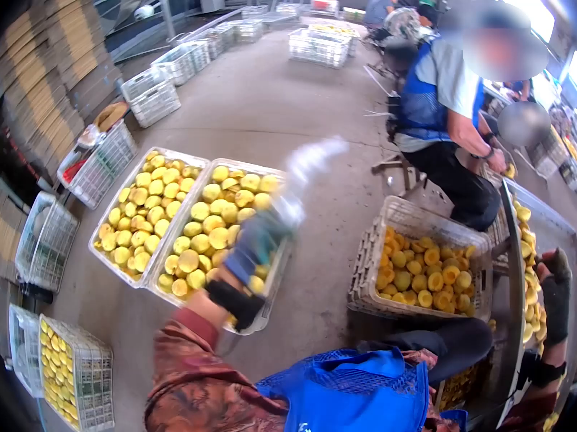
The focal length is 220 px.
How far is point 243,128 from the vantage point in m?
1.21

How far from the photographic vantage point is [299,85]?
1519 mm

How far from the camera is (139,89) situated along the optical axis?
154.3cm

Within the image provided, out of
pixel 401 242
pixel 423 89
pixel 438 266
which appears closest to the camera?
pixel 423 89

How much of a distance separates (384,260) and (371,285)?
18.8 centimetres

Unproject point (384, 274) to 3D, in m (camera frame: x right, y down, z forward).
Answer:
(0.337, 0.209, 0.713)

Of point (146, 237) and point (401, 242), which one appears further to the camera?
point (401, 242)

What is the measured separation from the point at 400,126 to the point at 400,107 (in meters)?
0.08

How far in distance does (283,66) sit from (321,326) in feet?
6.78

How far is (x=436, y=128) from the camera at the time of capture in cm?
65.0

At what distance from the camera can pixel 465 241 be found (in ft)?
2.35

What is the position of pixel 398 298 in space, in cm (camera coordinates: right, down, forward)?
(37.9, 28.8, 66.5)

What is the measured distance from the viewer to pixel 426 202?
1.02 m

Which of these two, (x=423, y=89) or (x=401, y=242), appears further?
(x=401, y=242)

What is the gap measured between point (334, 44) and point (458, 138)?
164.0 centimetres

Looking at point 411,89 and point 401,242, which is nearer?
point 411,89

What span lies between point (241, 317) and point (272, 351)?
48.6cm

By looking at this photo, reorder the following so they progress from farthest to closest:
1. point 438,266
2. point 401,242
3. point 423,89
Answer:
point 401,242, point 438,266, point 423,89

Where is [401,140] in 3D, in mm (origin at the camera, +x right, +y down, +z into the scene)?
(463, -307, 786)

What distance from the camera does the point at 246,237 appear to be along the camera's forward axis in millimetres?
346

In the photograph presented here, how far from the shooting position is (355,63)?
1.81m

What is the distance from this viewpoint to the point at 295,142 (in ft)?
3.72

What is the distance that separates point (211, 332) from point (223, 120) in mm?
1296
